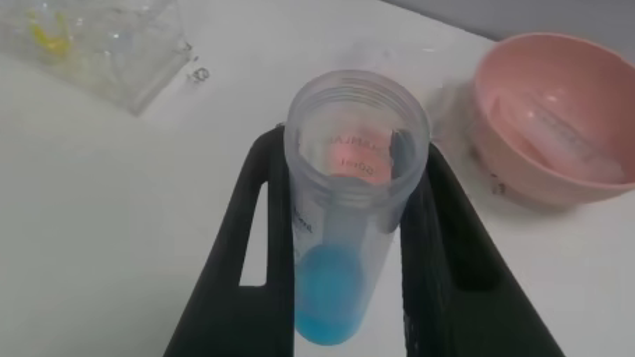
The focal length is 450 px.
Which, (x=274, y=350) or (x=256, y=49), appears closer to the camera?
(x=274, y=350)

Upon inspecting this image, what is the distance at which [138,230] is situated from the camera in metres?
0.335

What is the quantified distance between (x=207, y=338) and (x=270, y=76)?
377 millimetres

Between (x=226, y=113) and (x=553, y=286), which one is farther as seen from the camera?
(x=226, y=113)

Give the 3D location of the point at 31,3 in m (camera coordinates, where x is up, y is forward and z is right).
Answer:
(0.162, 0.404, -0.265)

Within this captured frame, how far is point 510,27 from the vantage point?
45.9cm

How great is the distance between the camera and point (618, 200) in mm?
385

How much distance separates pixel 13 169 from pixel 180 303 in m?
0.181

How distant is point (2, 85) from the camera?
0.397m

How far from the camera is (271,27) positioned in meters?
0.463

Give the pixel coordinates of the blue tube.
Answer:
(337, 286)

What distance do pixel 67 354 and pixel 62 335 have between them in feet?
0.045

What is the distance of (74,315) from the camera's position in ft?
0.984

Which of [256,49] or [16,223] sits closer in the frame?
[16,223]

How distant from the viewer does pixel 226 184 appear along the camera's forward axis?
362mm

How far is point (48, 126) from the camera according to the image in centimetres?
37.8

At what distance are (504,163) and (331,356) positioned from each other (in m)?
0.182

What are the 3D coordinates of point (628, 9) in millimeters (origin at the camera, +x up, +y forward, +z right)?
(149, 398, 273)
